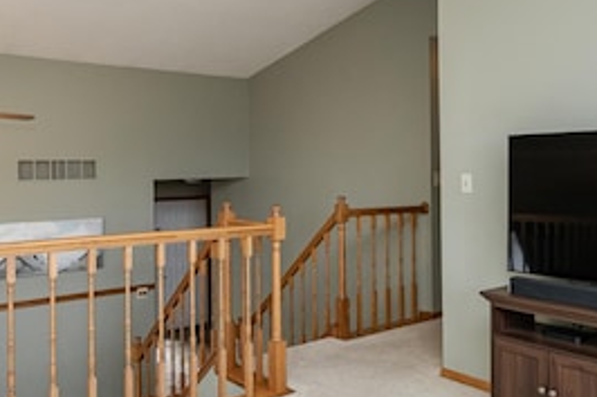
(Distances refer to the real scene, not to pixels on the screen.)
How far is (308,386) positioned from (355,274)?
86.6 inches

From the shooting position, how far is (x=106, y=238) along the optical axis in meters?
2.73

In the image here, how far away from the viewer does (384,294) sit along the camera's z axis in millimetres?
5278

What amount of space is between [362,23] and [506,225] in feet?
10.1

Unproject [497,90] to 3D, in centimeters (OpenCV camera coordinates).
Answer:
(108, -59, 342)

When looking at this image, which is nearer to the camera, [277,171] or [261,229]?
[261,229]

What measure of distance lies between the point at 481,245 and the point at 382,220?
202cm

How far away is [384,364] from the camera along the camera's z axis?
403cm

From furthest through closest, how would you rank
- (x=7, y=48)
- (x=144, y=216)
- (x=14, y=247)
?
(x=144, y=216), (x=7, y=48), (x=14, y=247)

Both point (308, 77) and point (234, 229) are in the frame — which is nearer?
point (234, 229)

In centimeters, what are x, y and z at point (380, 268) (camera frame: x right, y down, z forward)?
(72, 60, 563)

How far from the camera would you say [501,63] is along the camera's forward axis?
11.1 ft

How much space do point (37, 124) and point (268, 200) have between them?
257 cm

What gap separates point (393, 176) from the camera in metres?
5.65

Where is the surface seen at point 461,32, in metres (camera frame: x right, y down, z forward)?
(0.92, -0.95, 3.56)

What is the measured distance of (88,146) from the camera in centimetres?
634

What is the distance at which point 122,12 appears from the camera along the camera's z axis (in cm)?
522

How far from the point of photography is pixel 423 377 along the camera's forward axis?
3.78 meters

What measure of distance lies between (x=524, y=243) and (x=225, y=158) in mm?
4609

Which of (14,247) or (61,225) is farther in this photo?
(61,225)

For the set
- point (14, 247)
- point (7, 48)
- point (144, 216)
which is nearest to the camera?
point (14, 247)

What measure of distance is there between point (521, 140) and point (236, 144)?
15.1 feet

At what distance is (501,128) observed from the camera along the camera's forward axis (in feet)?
11.2
